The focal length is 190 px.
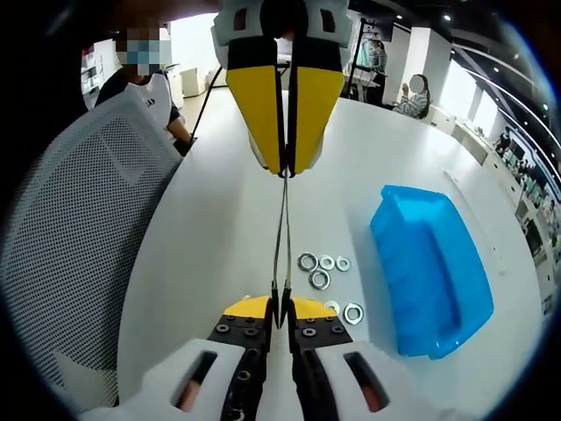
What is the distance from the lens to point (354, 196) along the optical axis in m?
0.23

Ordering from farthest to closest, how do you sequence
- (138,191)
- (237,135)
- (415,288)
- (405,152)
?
(405,152) > (237,135) > (138,191) > (415,288)

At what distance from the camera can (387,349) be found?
0.11 meters

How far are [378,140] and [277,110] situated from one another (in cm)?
39.1

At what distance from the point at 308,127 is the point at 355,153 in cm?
27.6

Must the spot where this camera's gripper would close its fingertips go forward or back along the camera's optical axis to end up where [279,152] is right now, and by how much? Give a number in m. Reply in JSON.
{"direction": "back", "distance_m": 0.058}

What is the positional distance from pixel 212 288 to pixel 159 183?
0.18 metres

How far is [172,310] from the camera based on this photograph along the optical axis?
12.3 cm

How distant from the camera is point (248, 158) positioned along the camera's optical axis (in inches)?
10.48

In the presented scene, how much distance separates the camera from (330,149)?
11.90 inches

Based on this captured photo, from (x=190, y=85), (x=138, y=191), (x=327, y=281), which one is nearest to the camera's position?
(x=327, y=281)

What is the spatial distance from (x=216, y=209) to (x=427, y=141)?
0.65m

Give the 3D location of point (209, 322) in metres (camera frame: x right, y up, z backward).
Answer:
(-0.058, -0.087, -0.122)

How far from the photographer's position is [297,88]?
61 mm

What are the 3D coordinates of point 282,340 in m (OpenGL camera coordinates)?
(0.001, -0.097, -0.119)

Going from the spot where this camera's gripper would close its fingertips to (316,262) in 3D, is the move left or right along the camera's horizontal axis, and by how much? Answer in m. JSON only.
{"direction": "right", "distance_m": 0.027}

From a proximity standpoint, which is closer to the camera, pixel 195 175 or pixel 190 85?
pixel 195 175

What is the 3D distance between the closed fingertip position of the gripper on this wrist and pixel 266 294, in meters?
0.03

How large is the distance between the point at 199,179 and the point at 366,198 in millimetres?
226

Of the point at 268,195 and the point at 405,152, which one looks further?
the point at 405,152

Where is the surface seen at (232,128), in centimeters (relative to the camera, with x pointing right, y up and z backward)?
(-10.0, 17.4, -33.7)

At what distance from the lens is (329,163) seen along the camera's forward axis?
0.890ft

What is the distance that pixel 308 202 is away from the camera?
0.21m

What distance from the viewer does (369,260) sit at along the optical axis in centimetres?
16.9

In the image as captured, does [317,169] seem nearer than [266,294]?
No

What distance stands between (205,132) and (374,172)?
326 millimetres

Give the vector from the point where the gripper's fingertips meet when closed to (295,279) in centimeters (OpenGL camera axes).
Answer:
(0.8, 0.5, -2.8)
